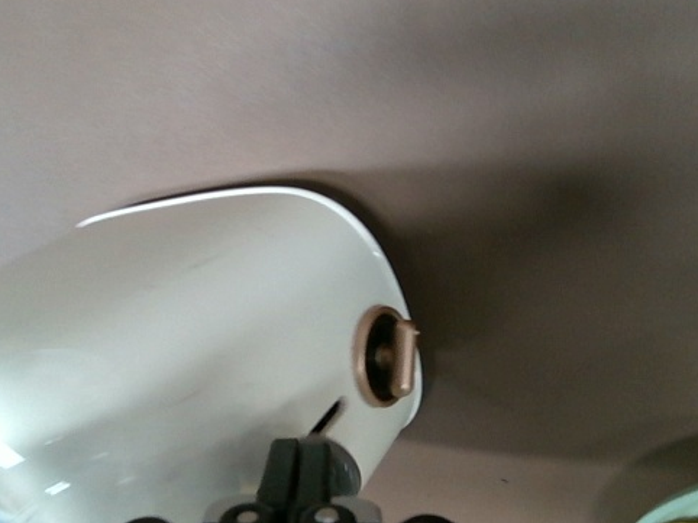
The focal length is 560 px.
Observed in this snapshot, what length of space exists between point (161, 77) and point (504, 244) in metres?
0.18

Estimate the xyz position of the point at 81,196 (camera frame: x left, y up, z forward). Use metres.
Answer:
(0.166, 0.041, 0.344)

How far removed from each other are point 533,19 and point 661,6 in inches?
1.42

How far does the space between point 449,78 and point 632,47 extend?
0.06 meters

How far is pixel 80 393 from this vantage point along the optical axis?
0.14 meters

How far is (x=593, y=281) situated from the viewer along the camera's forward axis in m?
0.21

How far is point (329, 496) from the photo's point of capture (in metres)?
0.12

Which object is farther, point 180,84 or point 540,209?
point 180,84

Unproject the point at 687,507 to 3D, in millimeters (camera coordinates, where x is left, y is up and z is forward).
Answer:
(-134, -97, 219)

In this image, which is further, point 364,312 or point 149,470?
point 364,312

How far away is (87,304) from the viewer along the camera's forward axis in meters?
0.17

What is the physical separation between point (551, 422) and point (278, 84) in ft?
0.62

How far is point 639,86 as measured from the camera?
0.17m

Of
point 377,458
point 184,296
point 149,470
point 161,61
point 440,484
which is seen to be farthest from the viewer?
point 440,484

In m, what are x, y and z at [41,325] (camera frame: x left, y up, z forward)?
(0.090, -0.019, 0.161)

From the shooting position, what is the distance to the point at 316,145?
9.55 inches

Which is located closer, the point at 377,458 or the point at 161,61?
the point at 377,458

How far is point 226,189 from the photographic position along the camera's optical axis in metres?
0.28

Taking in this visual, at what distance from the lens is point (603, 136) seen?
0.611 feet

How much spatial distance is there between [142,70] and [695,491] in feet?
0.99

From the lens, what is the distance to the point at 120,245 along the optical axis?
0.713ft

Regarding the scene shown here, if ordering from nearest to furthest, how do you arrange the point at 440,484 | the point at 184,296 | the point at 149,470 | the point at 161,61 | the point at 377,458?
the point at 149,470
the point at 184,296
the point at 377,458
the point at 161,61
the point at 440,484

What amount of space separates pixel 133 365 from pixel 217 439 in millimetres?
30
